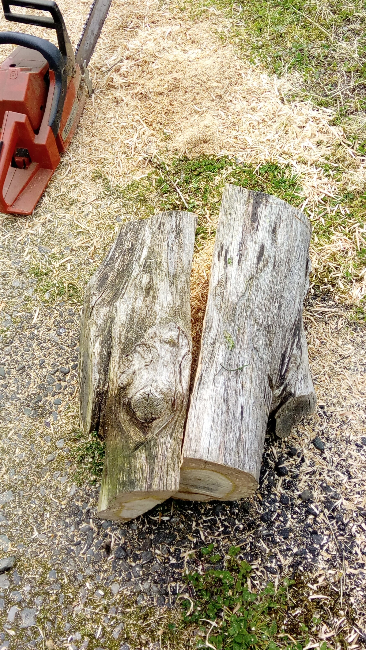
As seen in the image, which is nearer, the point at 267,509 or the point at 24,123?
the point at 267,509

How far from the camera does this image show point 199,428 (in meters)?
2.53

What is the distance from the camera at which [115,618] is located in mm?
2813

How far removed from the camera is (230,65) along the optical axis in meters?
4.87

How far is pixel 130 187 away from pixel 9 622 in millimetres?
2841

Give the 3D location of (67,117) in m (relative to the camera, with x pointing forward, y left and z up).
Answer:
(4.12, 0.84, 1.50)

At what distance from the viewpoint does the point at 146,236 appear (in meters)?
3.15

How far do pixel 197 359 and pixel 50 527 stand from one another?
45.5 inches

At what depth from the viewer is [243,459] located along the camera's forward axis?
8.29 feet

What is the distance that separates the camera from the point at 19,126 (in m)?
3.70

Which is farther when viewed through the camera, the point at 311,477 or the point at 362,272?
the point at 362,272

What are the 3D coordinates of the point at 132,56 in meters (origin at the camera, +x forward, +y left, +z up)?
(4.92, 0.44, 2.34)

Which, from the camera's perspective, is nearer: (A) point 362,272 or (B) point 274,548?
(B) point 274,548

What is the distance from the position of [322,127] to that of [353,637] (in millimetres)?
3527

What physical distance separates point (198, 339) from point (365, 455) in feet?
3.72

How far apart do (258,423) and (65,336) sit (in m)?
1.50

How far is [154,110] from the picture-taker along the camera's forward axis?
15.1ft

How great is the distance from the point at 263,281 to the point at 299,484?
1.11m

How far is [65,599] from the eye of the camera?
9.39ft

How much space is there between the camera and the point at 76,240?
4.02 metres

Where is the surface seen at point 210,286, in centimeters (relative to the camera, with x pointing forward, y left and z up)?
(297, -14, 20)
